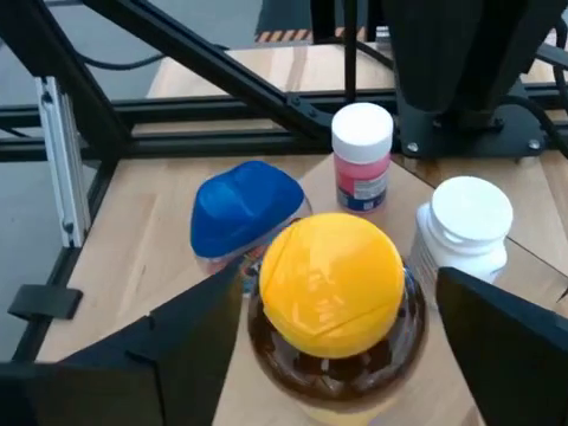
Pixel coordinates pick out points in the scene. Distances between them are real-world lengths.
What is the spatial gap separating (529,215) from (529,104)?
0.10m

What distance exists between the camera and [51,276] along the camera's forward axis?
0.36 m

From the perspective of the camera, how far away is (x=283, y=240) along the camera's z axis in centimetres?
13.0

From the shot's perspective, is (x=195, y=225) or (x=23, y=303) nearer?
(x=195, y=225)

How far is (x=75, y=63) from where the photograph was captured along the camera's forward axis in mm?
343

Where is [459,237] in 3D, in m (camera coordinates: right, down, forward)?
(0.084, 0.012, 0.178)

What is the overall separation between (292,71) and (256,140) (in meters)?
0.13

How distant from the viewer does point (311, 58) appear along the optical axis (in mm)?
473

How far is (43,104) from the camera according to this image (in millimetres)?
353

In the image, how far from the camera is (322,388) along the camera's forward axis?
13.0 cm

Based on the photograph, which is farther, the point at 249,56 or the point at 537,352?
the point at 249,56

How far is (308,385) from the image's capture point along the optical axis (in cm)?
13.1

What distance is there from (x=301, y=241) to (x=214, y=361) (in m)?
0.05

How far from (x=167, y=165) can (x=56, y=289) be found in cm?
15.7

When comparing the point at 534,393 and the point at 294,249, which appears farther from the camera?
the point at 294,249

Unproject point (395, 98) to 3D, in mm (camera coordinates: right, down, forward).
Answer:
(115, -117, 387)

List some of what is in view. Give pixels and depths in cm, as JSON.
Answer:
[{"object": "white-capped bottle", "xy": [466, 225], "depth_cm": 17.9}, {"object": "pink bottle", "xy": [362, 148], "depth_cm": 23.9}]

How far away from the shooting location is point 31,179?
0.44 m
